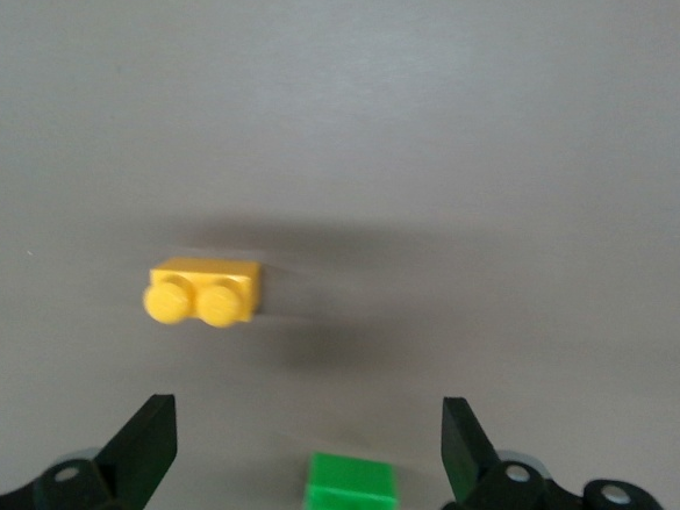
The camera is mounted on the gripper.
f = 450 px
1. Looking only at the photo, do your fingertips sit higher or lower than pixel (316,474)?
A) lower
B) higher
B
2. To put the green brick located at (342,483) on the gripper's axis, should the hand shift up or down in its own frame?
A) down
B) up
A
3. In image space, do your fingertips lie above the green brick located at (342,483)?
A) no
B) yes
B
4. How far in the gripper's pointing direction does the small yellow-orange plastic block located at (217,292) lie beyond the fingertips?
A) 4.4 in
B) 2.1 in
A
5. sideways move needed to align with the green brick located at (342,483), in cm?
1.2 cm to the right
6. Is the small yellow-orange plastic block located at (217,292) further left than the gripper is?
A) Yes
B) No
A
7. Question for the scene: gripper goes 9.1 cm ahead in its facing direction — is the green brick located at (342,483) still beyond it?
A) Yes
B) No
A
